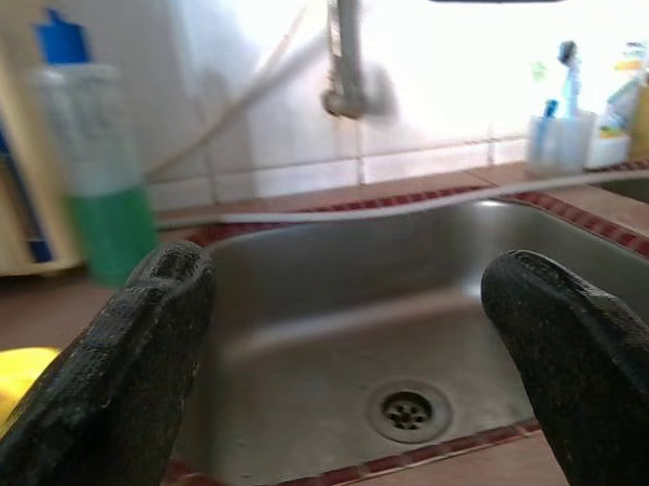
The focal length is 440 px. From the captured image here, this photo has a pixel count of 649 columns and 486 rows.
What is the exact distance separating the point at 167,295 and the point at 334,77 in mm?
432

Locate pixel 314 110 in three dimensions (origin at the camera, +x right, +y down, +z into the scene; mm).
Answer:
(-13, -162, 526)

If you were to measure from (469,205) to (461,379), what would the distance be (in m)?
0.200

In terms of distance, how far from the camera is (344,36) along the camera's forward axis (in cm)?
47.9

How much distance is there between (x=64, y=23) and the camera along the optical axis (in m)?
0.297

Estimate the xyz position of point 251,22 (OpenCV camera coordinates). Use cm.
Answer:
(-8.1, -24.5, 47.4)

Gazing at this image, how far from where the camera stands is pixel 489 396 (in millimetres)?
439

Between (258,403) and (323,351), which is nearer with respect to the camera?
(258,403)

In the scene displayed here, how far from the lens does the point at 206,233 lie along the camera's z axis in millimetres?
463

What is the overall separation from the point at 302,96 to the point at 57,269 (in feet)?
1.050

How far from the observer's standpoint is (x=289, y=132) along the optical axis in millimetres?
528

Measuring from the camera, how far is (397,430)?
41.3 centimetres

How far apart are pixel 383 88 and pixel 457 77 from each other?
103 millimetres

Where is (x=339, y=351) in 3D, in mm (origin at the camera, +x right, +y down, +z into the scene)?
(17, 128, 507)

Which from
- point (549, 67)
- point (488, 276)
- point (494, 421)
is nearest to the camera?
point (488, 276)

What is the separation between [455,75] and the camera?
1.815ft

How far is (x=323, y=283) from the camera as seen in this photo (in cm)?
51.2

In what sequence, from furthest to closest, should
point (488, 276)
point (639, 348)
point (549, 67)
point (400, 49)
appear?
point (400, 49), point (549, 67), point (488, 276), point (639, 348)

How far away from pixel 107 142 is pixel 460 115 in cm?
44.0

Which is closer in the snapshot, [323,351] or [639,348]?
[639,348]

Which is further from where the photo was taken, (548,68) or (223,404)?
(548,68)

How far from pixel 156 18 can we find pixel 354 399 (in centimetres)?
45.2

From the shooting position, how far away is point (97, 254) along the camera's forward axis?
0.345 m
